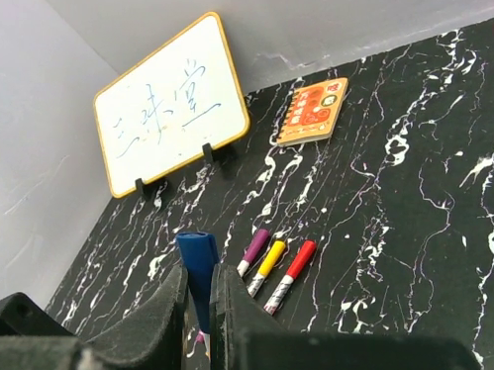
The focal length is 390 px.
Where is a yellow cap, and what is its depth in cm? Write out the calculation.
Pixel: (278, 245)
Opposite edges: (261, 274), (281, 242)
Size in pixels = sqrt((281 - 261)^2 + (274 - 242)^2) = 38 px
Real size: about 4.1 cm
Depth = focal length * real size / size in pixels = 390 * 4.1 / 38 = 42.1 cm
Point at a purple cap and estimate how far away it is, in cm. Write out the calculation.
Pixel: (260, 237)
Opposite edges: (244, 259), (266, 230)
Size in pixels = sqrt((266 - 244)^2 + (259 - 230)^2) = 36 px
Real size: about 4.2 cm
Depth = focal length * real size / size in pixels = 390 * 4.2 / 36 = 45.5 cm
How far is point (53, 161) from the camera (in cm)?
73.5
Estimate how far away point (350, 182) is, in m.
0.42
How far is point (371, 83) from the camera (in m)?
0.49
